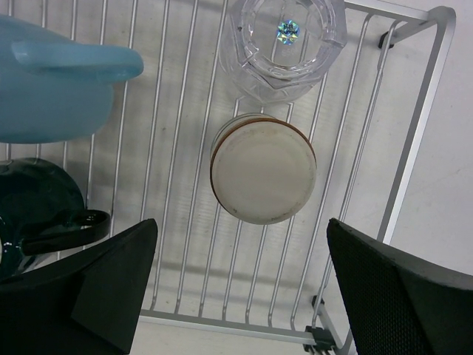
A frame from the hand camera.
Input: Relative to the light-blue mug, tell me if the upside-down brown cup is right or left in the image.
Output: right
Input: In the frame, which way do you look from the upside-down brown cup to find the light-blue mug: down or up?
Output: up
